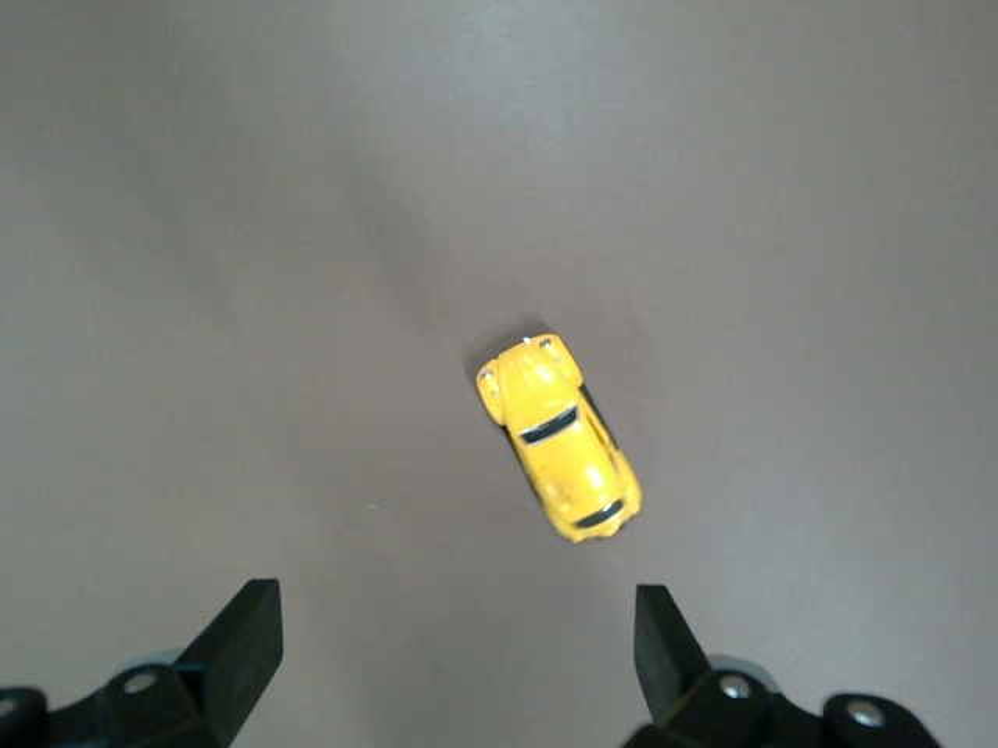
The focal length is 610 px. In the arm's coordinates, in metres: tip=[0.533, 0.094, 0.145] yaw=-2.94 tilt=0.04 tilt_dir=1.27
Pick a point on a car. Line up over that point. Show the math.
Car: pixel (559, 433)
Going straight down, the gripper lands at: (484, 448)
Error right in the picture ≈ 0.035 m
Error up in the picture ≈ 0.017 m
Picture right, in the arm's axes = (cos(yaw), sin(yaw)) = (cos(-2.94), sin(-2.94)) = (-0.980, -0.200)
Picture up, in the arm's axes = (-sin(yaw), cos(yaw)) = (0.200, -0.980)
Move = error right · picture right + error up · picture up = 0.035 · (-0.980, -0.200) + 0.017 · (0.200, -0.980) = (-0.031, -0.024) m
Target = tip + move = (0.533, 0.094) + (-0.031, -0.024) = (0.502, 0.070) m
Distance to move = √((-0.031)² + (-0.024)²) = 0.039 m
Already lined up (within 0.02 m)? 0.039 ≥ 0.02, so no
